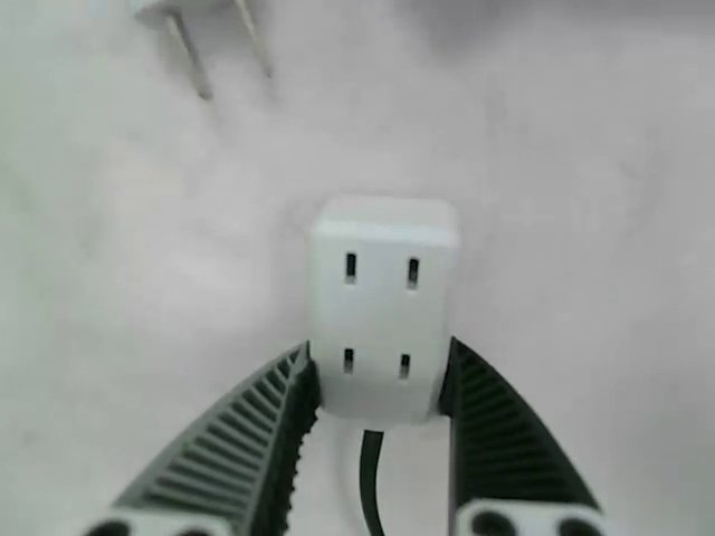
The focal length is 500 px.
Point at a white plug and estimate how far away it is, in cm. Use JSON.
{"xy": [383, 251], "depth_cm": 9.6}
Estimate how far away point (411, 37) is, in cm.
10.4
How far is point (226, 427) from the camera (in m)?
0.096
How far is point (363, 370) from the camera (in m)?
0.108
